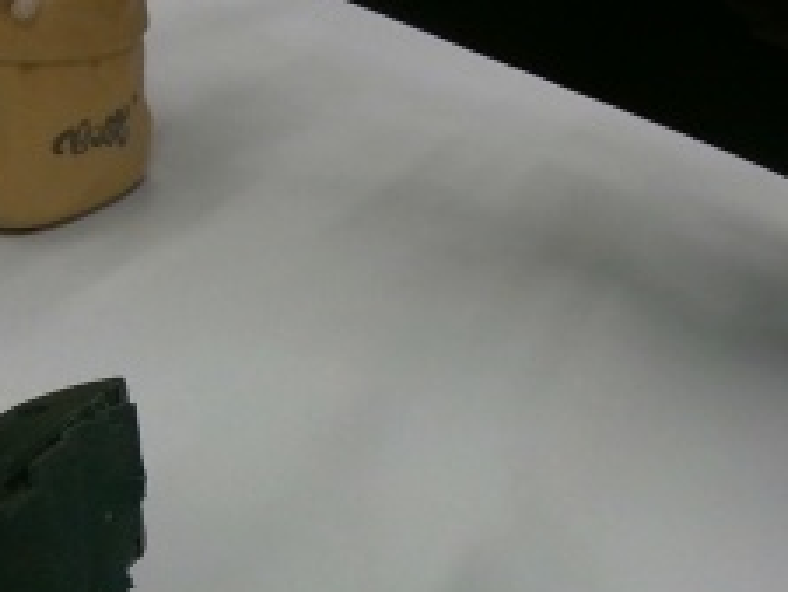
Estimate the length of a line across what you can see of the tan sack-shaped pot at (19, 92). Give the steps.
Actual span ≈ 6.7 cm
Edge pixels: (12, 15), (12, 225)
Span in pixels = 225 - 15 = 210 px
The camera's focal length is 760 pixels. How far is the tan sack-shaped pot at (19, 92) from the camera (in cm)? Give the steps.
Depth = focal length * actual span / span in pixels = 760 * 6.7 / 210 = 24.2 cm
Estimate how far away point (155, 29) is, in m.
0.410
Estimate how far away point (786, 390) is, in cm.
30.6
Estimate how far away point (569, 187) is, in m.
0.389
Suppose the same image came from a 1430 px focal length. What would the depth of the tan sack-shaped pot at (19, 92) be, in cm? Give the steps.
Depth = focal length * actual span / span in pixels = 1430 * 6.7 / 210 = 45.6 cm
